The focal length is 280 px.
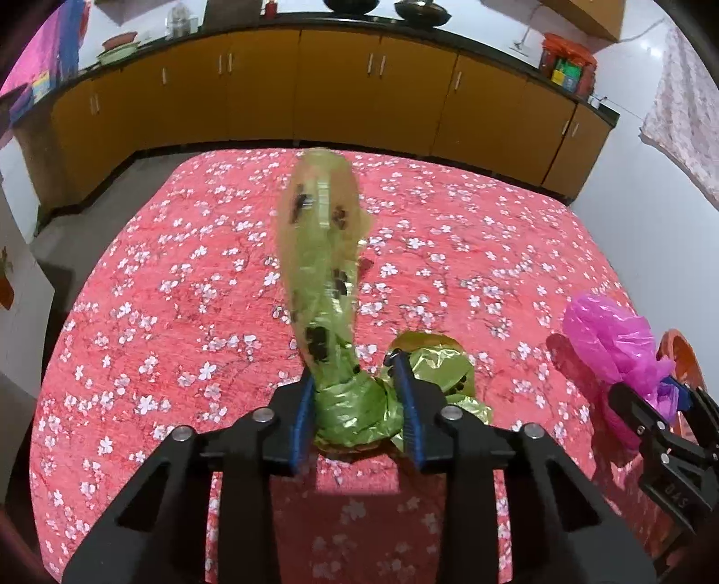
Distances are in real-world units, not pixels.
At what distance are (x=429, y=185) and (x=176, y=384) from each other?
0.277 m

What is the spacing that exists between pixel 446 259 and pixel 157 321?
201 millimetres

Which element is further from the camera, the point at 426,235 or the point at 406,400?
the point at 426,235

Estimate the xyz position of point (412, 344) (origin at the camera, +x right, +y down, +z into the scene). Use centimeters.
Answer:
(2.6, 2.6, 13.2)

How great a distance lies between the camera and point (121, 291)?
5.57 inches

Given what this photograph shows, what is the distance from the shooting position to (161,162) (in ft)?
3.977

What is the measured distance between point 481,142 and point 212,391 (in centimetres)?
163.6

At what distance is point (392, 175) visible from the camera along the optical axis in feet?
0.886

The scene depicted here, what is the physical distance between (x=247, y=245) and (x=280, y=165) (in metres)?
0.129

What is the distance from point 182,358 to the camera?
0.124 m

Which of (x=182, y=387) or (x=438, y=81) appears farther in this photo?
(x=438, y=81)

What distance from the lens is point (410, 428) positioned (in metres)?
0.077

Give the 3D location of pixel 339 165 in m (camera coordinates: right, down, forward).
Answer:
(-0.008, -0.049, 0.098)

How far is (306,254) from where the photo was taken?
92 mm

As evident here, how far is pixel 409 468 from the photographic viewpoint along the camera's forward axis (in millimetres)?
106

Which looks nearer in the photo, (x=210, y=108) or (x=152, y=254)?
(x=152, y=254)

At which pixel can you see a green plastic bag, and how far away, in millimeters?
(323, 269), 92 millimeters

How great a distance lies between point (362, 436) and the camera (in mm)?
93
